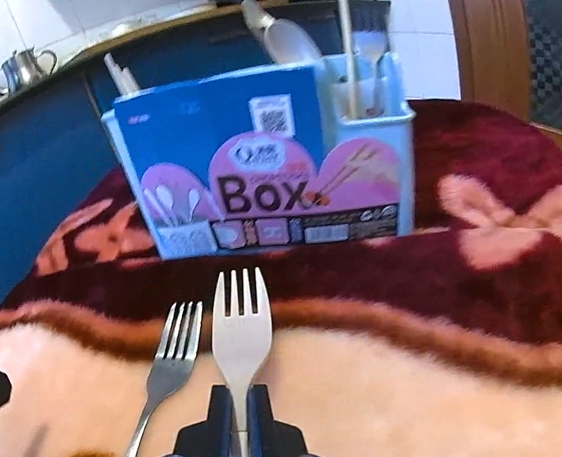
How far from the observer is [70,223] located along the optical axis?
355 mm

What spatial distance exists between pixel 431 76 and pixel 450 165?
1291 millimetres

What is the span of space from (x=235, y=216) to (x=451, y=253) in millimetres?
133

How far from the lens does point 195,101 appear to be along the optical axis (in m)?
0.181

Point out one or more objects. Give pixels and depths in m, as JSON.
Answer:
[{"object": "utensil box", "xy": [264, 175], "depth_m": 0.201}]

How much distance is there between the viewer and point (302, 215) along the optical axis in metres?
0.215

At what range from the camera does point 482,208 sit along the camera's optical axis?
0.251 metres

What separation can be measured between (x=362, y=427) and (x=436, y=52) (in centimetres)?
151.6

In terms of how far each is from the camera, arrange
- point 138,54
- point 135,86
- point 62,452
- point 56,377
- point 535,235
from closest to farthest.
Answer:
point 62,452 → point 56,377 → point 535,235 → point 135,86 → point 138,54

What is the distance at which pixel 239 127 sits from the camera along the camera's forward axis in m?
0.187

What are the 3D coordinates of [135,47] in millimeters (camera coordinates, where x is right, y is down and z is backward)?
(-265, -373, -596)

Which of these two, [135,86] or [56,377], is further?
[135,86]

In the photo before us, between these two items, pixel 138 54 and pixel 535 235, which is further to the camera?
pixel 138 54

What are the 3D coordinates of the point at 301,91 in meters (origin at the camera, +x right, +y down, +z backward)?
(0.012, -0.071, -0.173)

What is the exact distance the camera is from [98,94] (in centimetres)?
56.8

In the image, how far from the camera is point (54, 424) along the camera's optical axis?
13.9 cm

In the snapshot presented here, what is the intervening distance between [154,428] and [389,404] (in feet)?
0.340

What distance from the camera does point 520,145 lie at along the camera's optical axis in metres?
0.302
